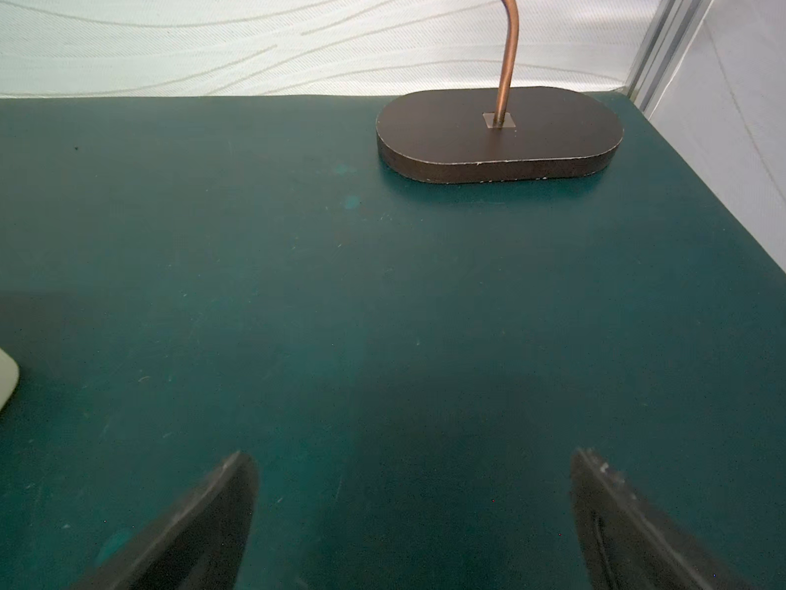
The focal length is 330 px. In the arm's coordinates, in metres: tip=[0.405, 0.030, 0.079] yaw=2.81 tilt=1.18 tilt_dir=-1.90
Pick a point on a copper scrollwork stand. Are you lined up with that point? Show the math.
Copper scrollwork stand: pixel (499, 134)
Going straight down, the gripper lands at: (399, 519)
Error right in the image ≈ 0.085 m
Error up in the image ≈ 0.270 m
Image right, in the arm's axes = (cos(yaw), sin(yaw)) = (cos(2.81), sin(2.81)) = (-0.946, 0.326)
Image up, in the arm's axes = (-sin(yaw), cos(yaw)) = (-0.326, -0.946)
Move = error right × image right + error up × image up = 0.085 × (-0.946, 0.326) + 0.270 × (-0.326, -0.946) = (-0.168, -0.228) m
New position = tip + move = (0.405, 0.030) + (-0.168, -0.228) = (0.237, -0.198) m
Length of the move = √((-0.168)² + (-0.228)²) = 0.283 m
Lined up (within 0.02 m)? 0.283 ≥ 0.02, so no
